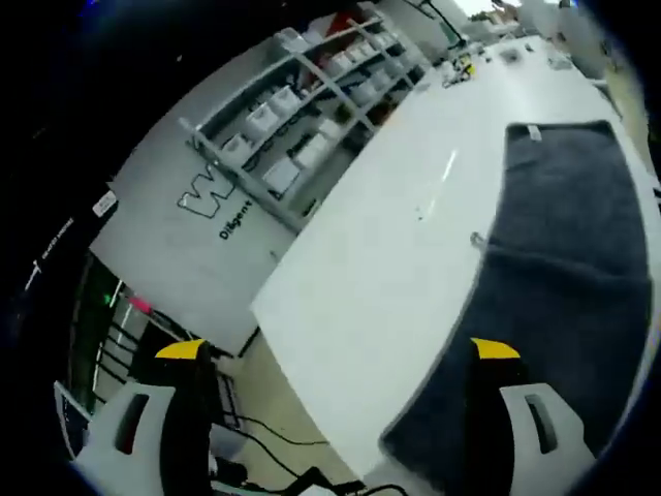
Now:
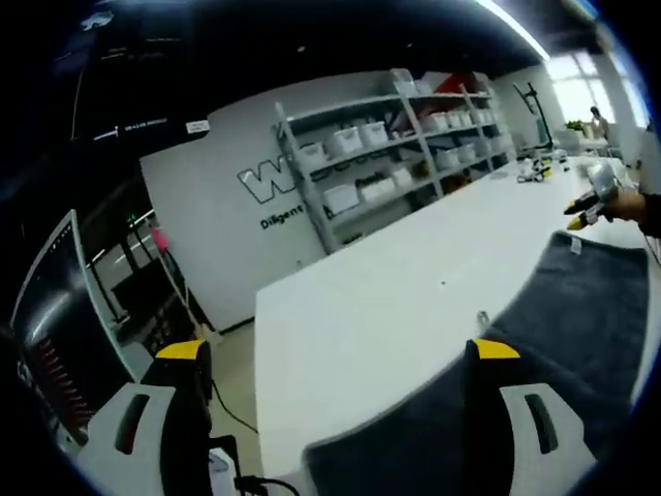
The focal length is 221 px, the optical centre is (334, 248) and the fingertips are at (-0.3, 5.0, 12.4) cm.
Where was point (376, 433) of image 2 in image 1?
[434, 392]
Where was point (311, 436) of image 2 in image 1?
[379, 426]
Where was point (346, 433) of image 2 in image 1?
[408, 404]
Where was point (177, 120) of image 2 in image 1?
[84, 211]
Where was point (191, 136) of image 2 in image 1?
[107, 215]
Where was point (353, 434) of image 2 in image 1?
[414, 403]
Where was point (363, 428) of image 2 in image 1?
[419, 393]
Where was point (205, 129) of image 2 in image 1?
[113, 202]
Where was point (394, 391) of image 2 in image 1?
[429, 344]
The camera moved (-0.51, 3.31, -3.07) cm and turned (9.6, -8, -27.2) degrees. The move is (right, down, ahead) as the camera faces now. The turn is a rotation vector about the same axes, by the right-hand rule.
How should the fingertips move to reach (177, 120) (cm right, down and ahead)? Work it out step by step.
In image 1: (84, 211)
Lens distortion: too large to triangulate
Depth by eye ≈ 15.9 cm
Right of the camera ≈ -16.8 cm
Down from the camera ≈ -13.6 cm
Offset = (right, down, depth) − fingertips = (-16.8, -13.6, 15.9) − (-0.3, 5.0, 12.4) = (-16.5, -18.6, 3.5) cm
If I closed now, would that point be between the fingertips? no
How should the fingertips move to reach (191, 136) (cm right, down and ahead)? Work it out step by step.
In image 1: (107, 215)
Lens distortion: too large to triangulate
Depth by eye ≈ 18.5 cm
Right of the camera ≈ -16.1 cm
Down from the camera ≈ -12.5 cm
Offset = (right, down, depth) − fingertips = (-16.1, -12.5, 18.5) − (-0.3, 5.0, 12.4) = (-15.8, -17.5, 6.1) cm
If I closed now, would that point be between the fingertips? no
